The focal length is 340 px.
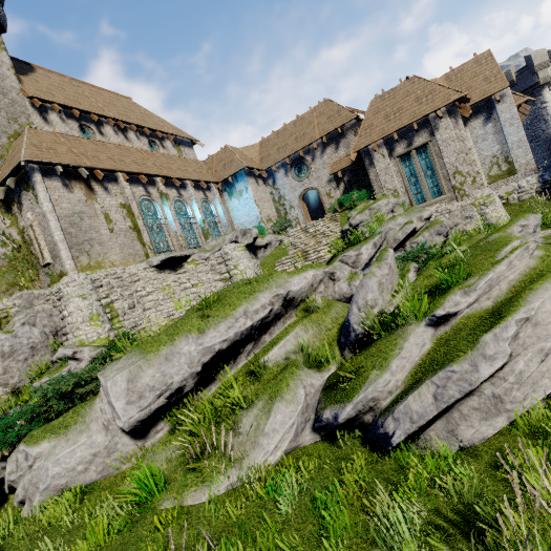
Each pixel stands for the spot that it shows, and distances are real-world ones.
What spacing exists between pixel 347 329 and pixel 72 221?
15.8 m

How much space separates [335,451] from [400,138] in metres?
21.1

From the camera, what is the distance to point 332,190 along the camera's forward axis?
2769cm

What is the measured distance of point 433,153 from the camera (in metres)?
21.5

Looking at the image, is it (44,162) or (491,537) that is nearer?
(491,537)

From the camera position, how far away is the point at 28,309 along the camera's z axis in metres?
15.8

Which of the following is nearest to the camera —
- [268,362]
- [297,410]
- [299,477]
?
[299,477]

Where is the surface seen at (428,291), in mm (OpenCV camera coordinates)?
(3351, 354, 7427)

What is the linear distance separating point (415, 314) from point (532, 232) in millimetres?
4524

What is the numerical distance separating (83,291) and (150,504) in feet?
40.3

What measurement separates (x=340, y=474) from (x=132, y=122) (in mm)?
29019

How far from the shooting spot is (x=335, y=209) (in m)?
26.5

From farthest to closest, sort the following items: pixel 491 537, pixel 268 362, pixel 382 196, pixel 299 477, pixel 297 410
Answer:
pixel 382 196 → pixel 268 362 → pixel 297 410 → pixel 299 477 → pixel 491 537

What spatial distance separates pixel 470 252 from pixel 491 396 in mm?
4220

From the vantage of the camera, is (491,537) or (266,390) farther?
(266,390)

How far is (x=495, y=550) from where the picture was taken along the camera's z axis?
3465 mm

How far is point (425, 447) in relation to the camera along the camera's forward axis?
578 centimetres

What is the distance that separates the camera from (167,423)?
8.26 meters

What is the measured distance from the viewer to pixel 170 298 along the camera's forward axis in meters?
19.3

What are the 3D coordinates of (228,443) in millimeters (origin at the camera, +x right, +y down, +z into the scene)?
(-1022, 3605, 7053)

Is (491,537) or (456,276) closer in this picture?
(491,537)

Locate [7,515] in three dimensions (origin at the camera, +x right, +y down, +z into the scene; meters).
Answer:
(-6.28, 5.63, 7.54)

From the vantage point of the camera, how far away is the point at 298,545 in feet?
15.6
